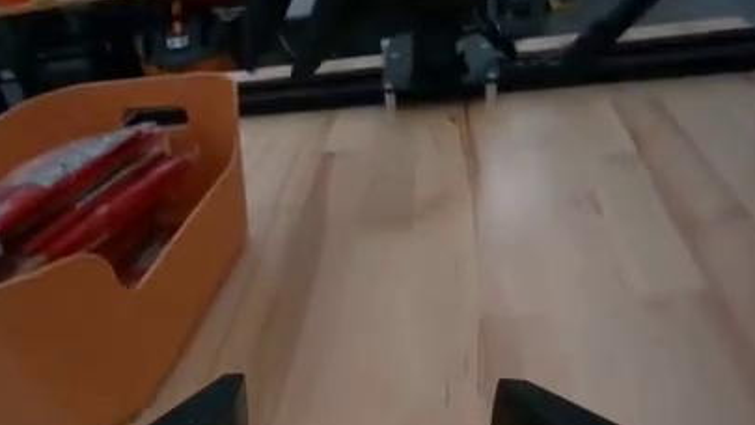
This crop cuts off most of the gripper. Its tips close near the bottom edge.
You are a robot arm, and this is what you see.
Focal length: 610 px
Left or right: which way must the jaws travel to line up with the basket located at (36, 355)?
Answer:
Left, no doubt.
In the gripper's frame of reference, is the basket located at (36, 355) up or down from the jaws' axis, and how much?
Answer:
It's 2.5 in down.
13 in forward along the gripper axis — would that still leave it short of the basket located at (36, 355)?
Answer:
no
